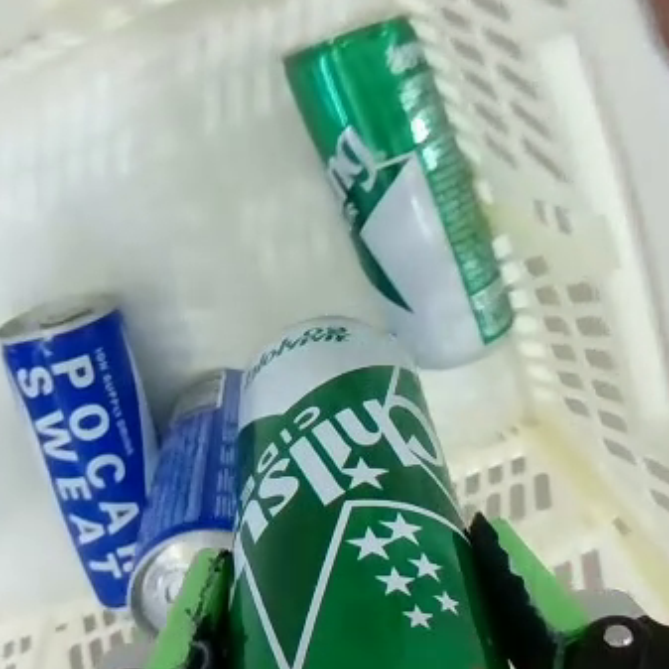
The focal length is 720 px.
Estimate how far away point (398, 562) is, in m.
0.114
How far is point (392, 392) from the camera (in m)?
0.159
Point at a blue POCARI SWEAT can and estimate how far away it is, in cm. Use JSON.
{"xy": [78, 441], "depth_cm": 27.0}
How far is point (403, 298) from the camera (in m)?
0.264
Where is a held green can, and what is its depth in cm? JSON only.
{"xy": [350, 550], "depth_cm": 11.7}
